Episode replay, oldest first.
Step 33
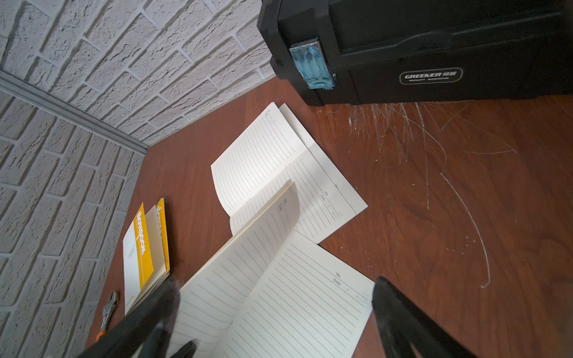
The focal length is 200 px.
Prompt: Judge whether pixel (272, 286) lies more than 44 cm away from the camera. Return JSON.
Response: {"value": false}

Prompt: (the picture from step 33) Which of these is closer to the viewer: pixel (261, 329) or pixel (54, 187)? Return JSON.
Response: {"value": "pixel (261, 329)"}

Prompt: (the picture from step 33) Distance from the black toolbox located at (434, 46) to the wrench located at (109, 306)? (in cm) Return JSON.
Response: {"value_cm": 78.4}

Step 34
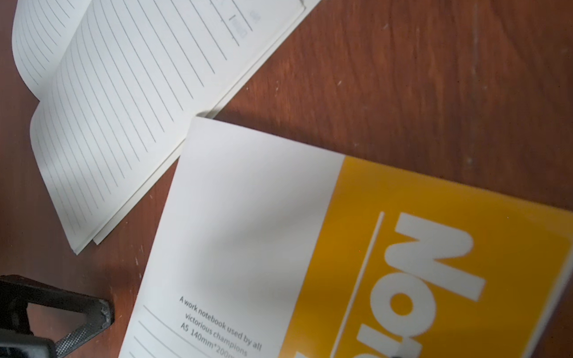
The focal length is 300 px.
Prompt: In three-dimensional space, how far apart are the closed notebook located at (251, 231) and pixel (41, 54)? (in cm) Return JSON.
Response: {"value_cm": 23.9}

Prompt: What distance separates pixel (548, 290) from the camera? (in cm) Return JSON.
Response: {"value_cm": 8.2}

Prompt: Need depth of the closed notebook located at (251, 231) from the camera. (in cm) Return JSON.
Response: {"value_cm": 12.5}

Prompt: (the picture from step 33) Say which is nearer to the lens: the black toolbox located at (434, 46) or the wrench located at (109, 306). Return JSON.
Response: {"value": "black toolbox"}

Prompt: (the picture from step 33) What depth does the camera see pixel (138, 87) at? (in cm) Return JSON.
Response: {"value_cm": 56.7}

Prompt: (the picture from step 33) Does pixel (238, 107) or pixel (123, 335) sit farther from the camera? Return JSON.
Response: {"value": "pixel (238, 107)"}

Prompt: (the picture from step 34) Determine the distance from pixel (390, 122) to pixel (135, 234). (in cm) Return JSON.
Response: {"value_cm": 14.2}

